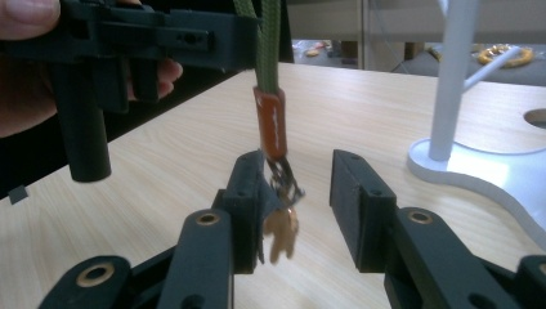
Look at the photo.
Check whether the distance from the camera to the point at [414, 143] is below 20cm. no
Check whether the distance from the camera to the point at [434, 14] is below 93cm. no
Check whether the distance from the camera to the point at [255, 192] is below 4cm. no
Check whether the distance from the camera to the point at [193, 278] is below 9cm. yes
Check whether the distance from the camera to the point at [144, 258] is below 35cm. yes
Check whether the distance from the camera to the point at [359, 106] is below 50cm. yes
